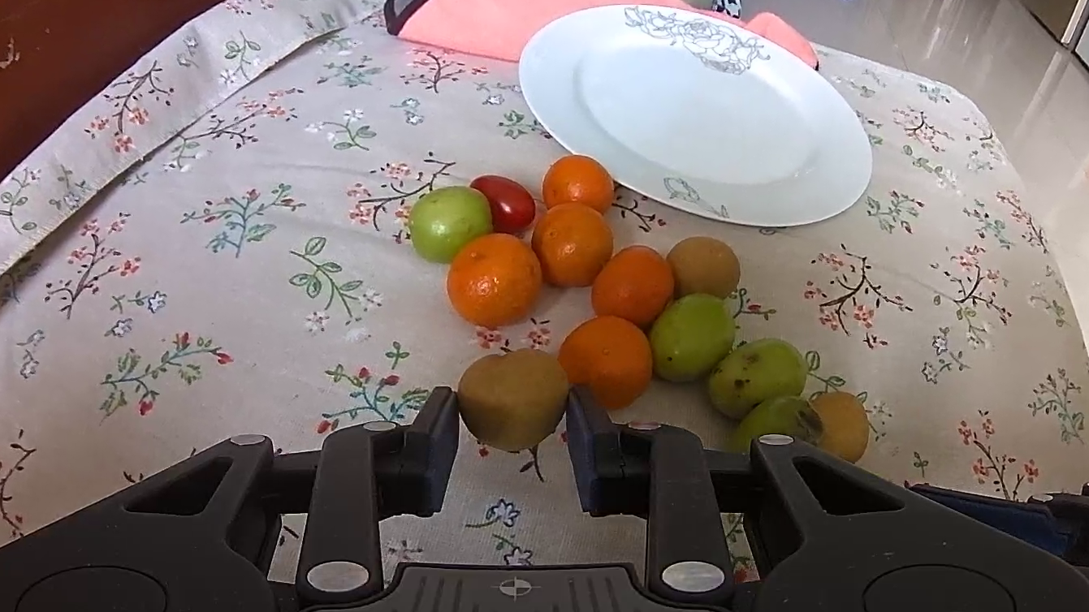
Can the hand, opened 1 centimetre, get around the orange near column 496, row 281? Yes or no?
no
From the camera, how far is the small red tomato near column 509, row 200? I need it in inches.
9.7 inches
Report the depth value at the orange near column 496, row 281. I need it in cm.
20.7 centimetres
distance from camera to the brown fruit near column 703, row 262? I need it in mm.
223 millimetres
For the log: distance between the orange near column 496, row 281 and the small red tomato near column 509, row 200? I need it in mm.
51 millimetres
